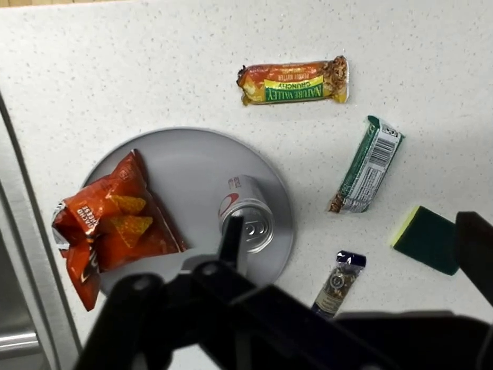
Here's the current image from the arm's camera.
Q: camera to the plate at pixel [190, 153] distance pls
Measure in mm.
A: The camera is 461 millimetres from the plate at pixel [190, 153].
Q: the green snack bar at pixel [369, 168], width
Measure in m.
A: Around 0.046 metres across.
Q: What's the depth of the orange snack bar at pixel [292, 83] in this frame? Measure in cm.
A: Its depth is about 43.8 centimetres.
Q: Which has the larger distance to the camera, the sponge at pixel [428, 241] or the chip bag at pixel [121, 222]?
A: I think the sponge.
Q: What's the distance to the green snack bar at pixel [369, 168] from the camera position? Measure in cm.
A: 48.7 centimetres.
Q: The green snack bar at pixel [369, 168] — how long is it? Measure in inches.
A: It's 4.8 inches long.
